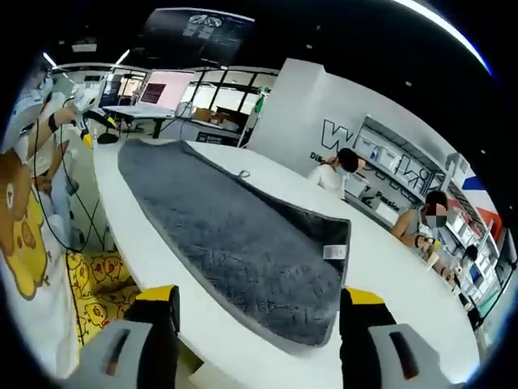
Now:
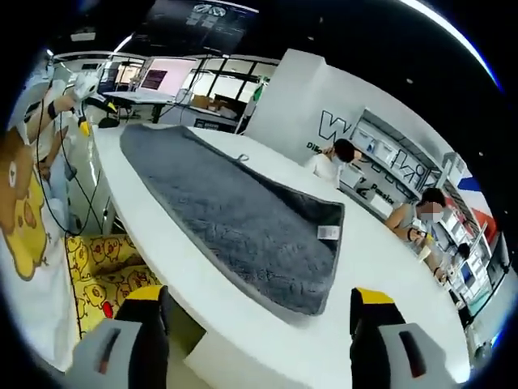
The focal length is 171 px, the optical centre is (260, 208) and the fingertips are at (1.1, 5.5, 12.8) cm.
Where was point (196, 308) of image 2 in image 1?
[191, 339]
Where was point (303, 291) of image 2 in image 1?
[308, 320]
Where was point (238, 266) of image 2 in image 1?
[237, 297]
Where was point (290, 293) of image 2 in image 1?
[294, 323]
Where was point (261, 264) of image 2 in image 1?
[261, 293]
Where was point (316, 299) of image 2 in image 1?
[322, 327]
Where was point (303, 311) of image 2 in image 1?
[307, 342]
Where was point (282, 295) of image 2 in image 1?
[285, 326]
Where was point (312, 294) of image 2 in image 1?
[317, 322]
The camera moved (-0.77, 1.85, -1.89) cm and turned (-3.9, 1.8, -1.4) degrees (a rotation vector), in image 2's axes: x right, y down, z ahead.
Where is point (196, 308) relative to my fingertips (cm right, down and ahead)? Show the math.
In image 1: (191, 339)
Lens distortion: too large to triangulate
Estimated depth ≈ 14.5 cm
Right of the camera ≈ -6.6 cm
Down from the camera ≈ 10.3 cm
Offset = (right, down, depth) - fingertips = (-6.6, 10.3, 14.5) - (1.1, 5.5, 12.8) = (-7.7, 4.8, 1.7) cm
Between the fingers? no
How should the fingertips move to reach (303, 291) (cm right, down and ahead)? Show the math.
In image 1: (308, 320)
Lens distortion: too large to triangulate
Estimated depth ≈ 21.1 cm
Right of the camera ≈ 6.0 cm
Down from the camera ≈ 11.4 cm
Offset = (right, down, depth) - fingertips = (6.0, 11.4, 21.1) - (1.1, 5.5, 12.8) = (4.9, 5.9, 8.3) cm
Between the fingers? no
